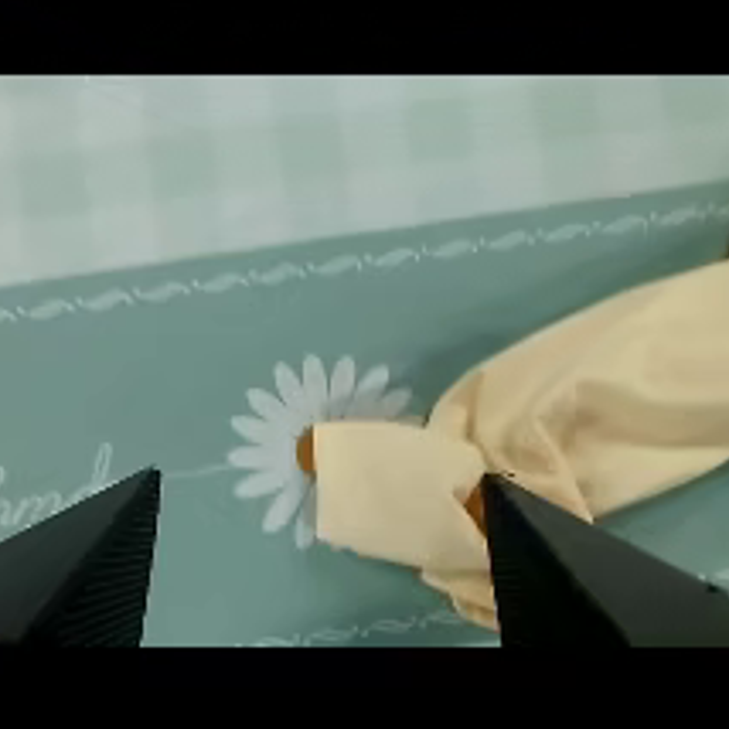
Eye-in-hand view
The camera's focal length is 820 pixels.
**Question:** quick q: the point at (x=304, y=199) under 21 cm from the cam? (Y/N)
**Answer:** N

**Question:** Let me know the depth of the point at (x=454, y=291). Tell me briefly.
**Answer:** 49.6 cm or so.

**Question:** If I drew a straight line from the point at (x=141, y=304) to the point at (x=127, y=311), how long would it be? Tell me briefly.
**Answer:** Around 0.9 cm.

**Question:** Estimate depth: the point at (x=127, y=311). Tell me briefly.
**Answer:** Somewhere near 48.5 cm.

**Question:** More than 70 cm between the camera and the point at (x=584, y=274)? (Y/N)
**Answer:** N

